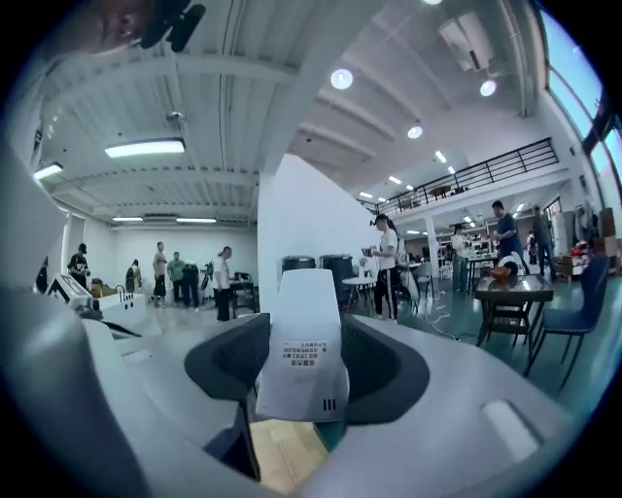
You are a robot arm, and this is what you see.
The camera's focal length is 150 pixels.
Seen from the camera, the spot at 441,202 lies at a depth of 4.02m.
The camera is separated from the spot at 398,287 by 1.74m.
In terms of distance to the camera, between the spot at 320,211 and the spot at 246,134 the larger belongs to the spot at 320,211.
Looking at the spot at 316,213 and the spot at 246,118, the camera sits closer to the spot at 246,118.
